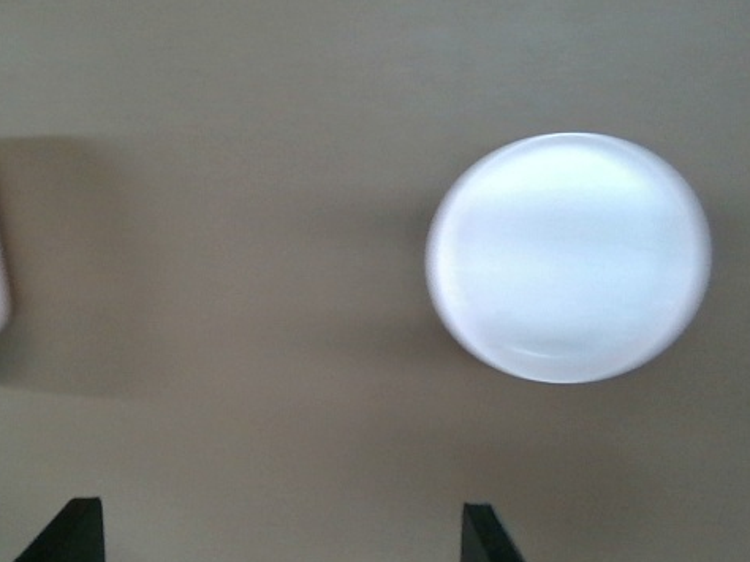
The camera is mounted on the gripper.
If the gripper moves 0.1 m in the direction it points, is it still short of the white plate at pixel [568, 247], or not?
a. Yes
b. No
a
Relative to the gripper's current aim, how far over and up or down is the white plate at pixel [568, 247]?
a. right: 0.190 m, then down: 0.060 m
b. left: 0.190 m, then up: 0.060 m
c. right: 0.190 m, then up: 0.060 m
d. left: 0.190 m, then down: 0.060 m
c
